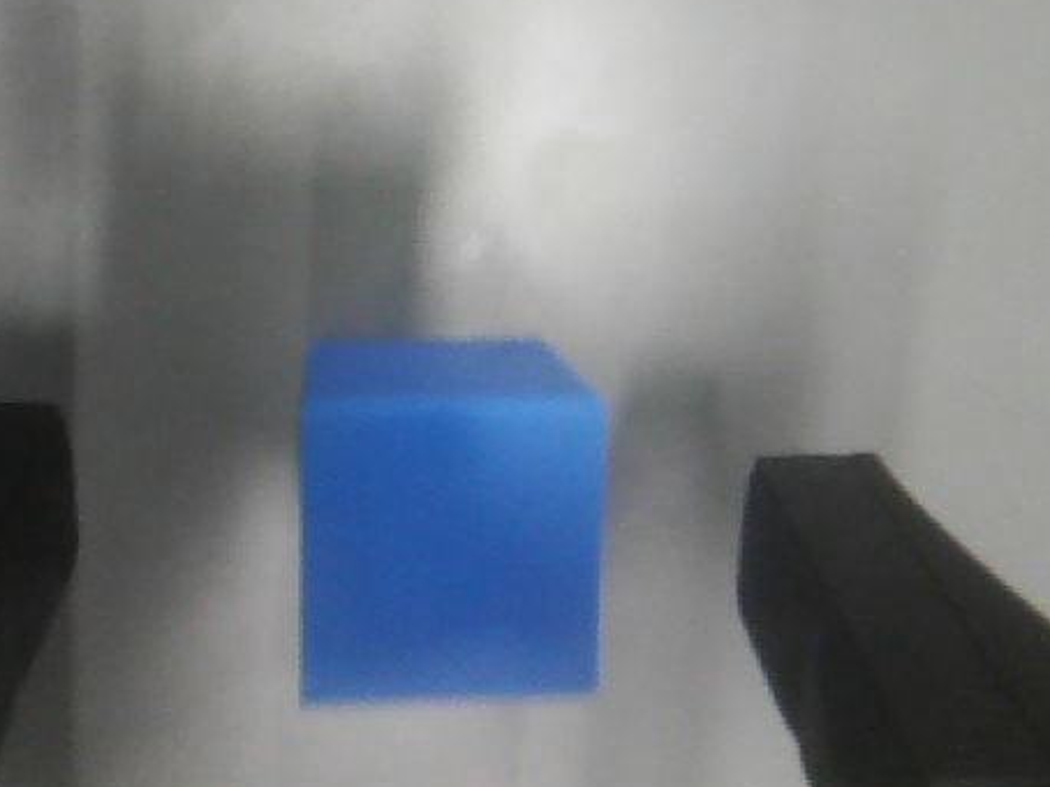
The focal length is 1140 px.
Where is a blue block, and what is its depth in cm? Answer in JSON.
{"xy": [454, 452], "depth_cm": 12.9}
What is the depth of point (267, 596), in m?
0.165
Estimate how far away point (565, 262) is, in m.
0.164
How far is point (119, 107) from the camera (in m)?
0.155
